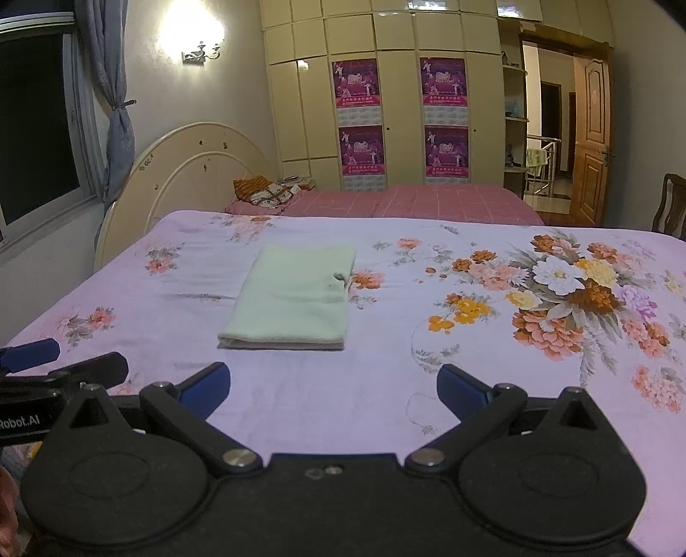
Operator: Would you say pixel 111,110 lies more than 250 cm from where the camera is?
Robot: no
Operator: Is pixel 285,420 less than 80 cm away from where the picture was taken?
Robot: yes
Operator: Which is nearest the camera out of pixel 311,295 and pixel 465,362?
Robot: pixel 465,362
Operator: Would pixel 137,184 be more than 300 cm from the camera in this shot?
Robot: no
Operator: How far off is pixel 361,136 from whoever took this picture (centimetres)? Number only.
Robot: 261.4
